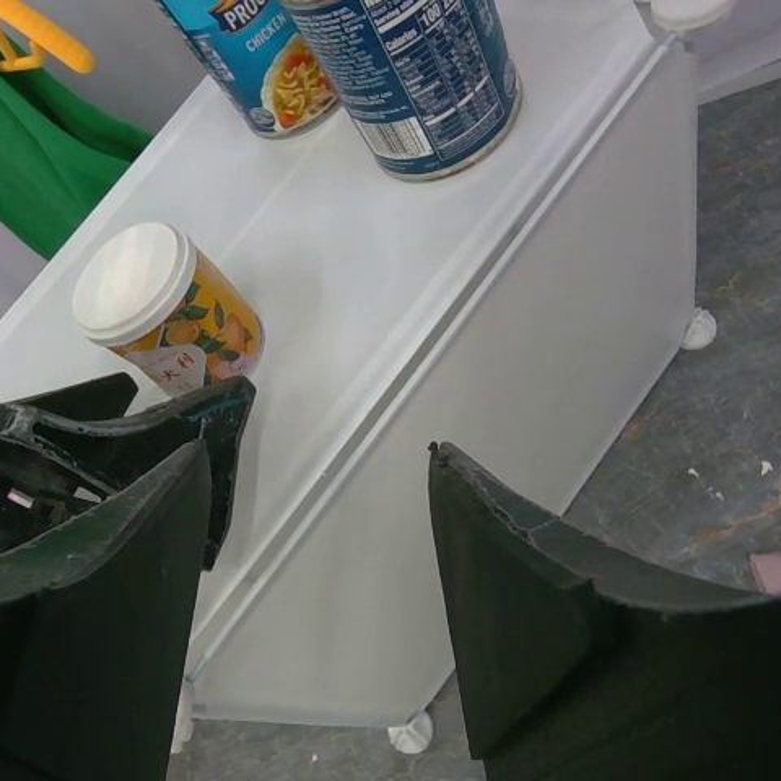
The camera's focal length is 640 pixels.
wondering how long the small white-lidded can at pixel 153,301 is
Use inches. 3.7 in.
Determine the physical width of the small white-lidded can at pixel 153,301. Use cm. 5.8 cm.
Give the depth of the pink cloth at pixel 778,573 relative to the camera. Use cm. 41.8 cm.
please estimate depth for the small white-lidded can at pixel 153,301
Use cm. 27.2 cm.
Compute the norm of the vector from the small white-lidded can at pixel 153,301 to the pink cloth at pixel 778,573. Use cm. 43.3 cm.
